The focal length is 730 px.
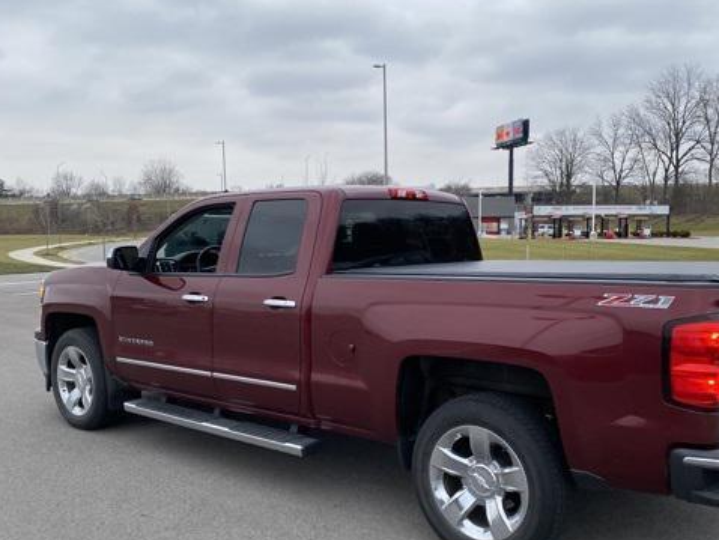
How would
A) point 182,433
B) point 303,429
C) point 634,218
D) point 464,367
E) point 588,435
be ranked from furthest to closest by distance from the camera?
1. point 634,218
2. point 182,433
3. point 303,429
4. point 464,367
5. point 588,435

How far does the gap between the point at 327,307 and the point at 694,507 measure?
243 cm

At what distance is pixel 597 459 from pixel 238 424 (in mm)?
2383

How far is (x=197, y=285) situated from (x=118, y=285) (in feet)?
3.04

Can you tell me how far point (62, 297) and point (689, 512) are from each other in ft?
15.6

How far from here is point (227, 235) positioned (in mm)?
4780

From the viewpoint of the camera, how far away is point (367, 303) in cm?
384

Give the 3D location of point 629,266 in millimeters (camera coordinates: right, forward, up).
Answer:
(1370, 3629, 15)

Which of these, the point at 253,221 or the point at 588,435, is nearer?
the point at 588,435

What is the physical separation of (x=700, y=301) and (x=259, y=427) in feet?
9.11

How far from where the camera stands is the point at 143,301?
515cm

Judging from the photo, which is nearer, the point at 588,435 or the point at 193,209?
the point at 588,435

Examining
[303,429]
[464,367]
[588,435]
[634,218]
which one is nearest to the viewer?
[588,435]

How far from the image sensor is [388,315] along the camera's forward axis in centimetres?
374

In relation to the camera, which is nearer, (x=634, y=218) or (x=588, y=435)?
(x=588, y=435)

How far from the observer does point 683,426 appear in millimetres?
2859

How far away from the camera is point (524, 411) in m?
3.37

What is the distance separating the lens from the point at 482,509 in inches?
140

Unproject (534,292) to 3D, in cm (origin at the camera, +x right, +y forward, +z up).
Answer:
(79, 322, -10)

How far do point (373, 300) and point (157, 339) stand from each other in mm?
1955

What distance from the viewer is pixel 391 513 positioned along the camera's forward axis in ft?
13.3

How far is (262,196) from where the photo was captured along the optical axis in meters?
4.69

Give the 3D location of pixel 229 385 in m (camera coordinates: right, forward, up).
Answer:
(-0.82, 4.60, -0.73)
